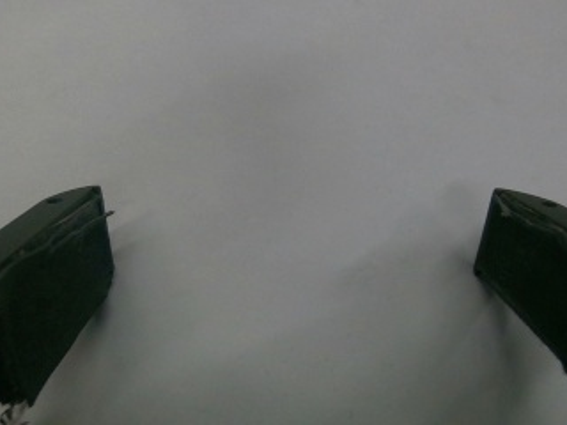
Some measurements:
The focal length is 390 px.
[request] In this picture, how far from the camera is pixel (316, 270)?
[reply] 105 millimetres.
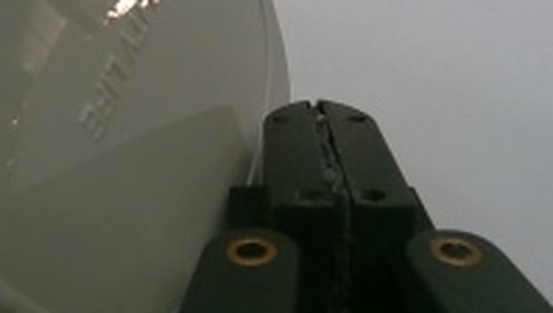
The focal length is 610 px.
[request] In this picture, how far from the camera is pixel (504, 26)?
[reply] 262 millimetres.
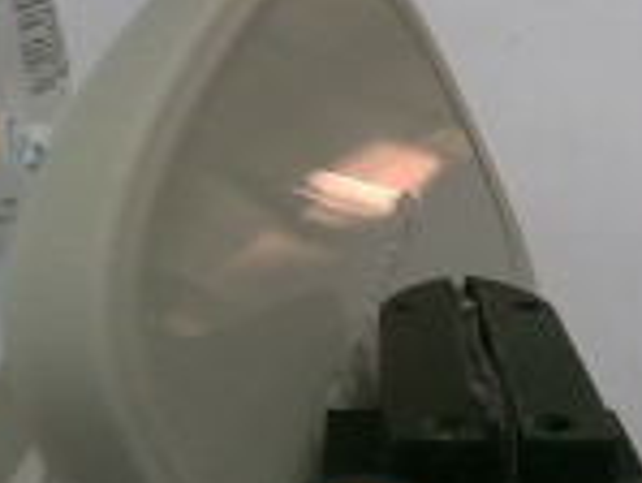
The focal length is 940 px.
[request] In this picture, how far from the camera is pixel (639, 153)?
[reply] 319 millimetres.
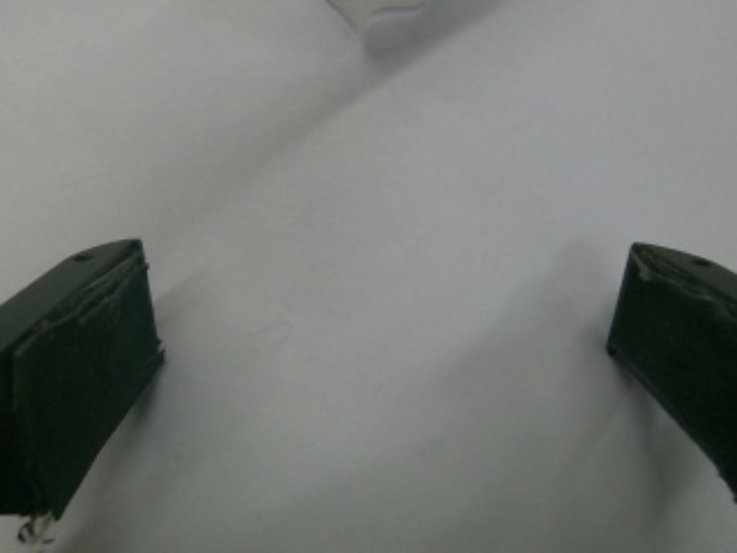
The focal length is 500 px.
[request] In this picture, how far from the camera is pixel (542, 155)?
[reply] 120 millimetres.
